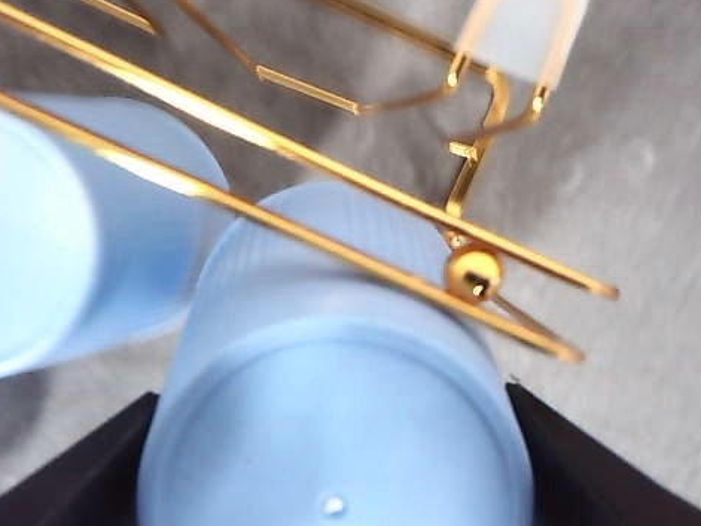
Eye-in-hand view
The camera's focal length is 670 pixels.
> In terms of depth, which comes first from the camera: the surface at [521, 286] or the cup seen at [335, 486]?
That's the cup seen at [335, 486].
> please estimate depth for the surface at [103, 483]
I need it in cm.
Roughly 9.3 centimetres from the viewpoint.
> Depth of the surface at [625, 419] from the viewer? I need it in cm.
Its depth is about 28.6 centimetres.
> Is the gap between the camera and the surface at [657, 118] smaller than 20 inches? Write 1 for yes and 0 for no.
1
